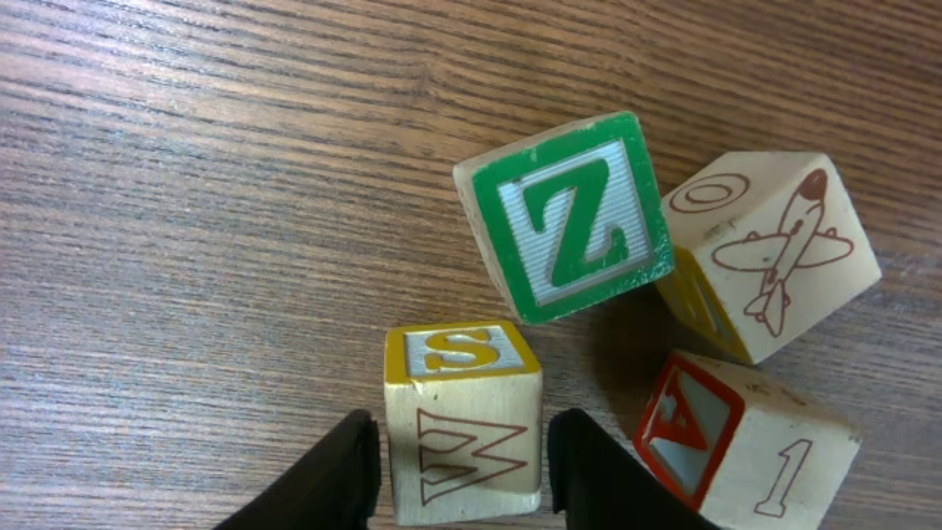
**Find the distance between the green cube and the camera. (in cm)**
About 8.1 cm

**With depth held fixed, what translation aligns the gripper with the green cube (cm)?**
Right 1.6 cm; up 4.7 cm

